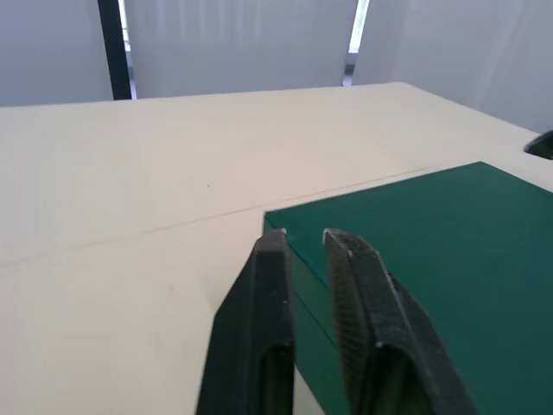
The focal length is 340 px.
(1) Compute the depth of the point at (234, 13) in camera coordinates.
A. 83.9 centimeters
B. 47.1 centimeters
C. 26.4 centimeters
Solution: A. 83.9 centimeters
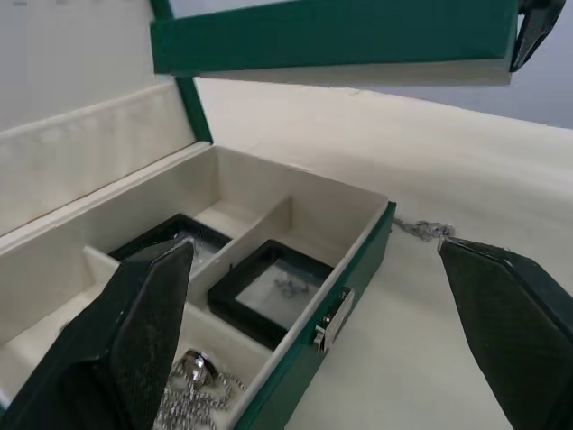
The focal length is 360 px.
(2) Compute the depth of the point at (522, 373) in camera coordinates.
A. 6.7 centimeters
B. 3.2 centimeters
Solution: A. 6.7 centimeters
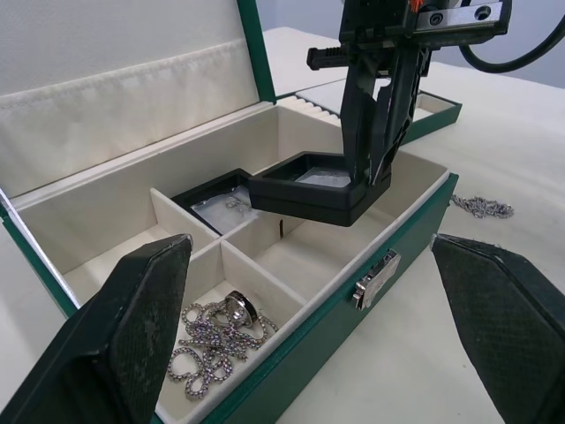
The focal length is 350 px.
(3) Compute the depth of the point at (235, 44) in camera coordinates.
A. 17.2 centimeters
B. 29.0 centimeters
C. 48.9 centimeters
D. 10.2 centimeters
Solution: B. 29.0 centimeters
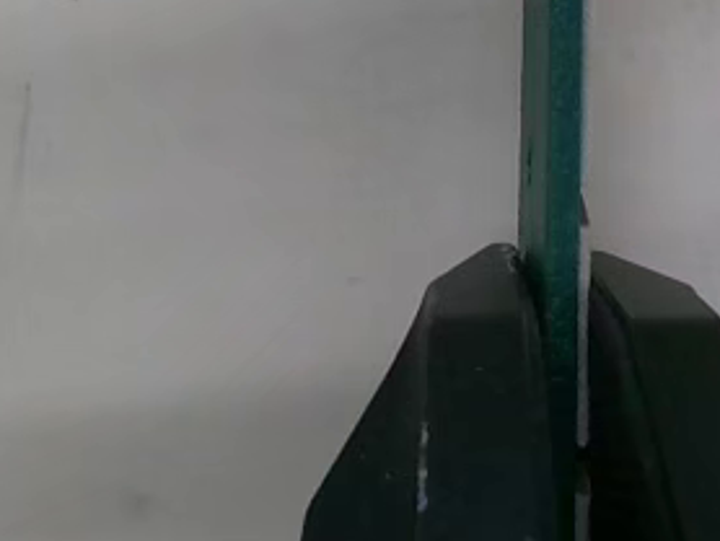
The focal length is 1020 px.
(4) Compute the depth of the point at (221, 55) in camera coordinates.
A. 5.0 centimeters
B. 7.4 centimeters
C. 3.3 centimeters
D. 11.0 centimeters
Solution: D. 11.0 centimeters
